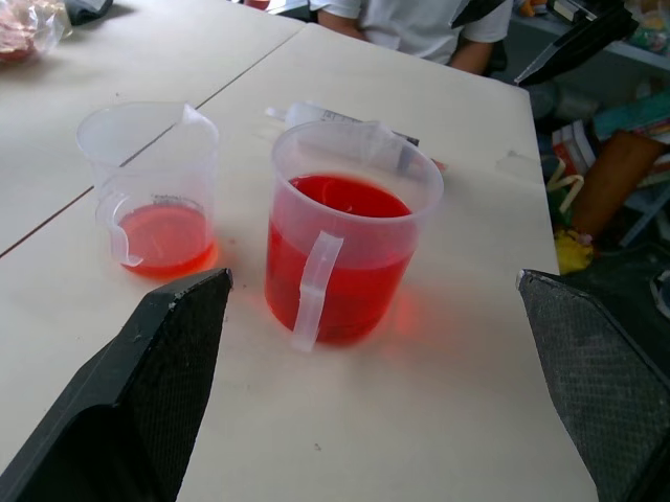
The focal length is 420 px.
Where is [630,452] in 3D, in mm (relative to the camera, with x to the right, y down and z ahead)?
(45, 30, 62)

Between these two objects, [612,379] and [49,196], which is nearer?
[612,379]

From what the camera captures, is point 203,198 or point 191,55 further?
point 191,55

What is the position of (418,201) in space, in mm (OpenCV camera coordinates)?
(47, -30, 236)

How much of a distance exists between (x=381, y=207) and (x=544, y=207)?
0.246 m

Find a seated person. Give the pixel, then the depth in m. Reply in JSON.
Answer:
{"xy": [418, 20], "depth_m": 0.883}

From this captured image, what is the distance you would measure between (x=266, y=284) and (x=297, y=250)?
0.061m

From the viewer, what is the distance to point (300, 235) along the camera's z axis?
0.649 feet

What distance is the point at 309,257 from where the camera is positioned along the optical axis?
185 millimetres

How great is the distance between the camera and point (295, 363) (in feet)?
0.781

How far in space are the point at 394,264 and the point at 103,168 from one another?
15.9 centimetres

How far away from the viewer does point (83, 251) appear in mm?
266

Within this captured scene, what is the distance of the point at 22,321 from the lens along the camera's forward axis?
0.224m

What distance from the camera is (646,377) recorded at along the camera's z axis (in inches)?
2.37

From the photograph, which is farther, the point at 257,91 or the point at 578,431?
the point at 257,91

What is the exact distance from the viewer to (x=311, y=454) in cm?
20.4

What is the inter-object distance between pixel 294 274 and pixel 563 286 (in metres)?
0.148

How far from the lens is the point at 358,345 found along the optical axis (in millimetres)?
256
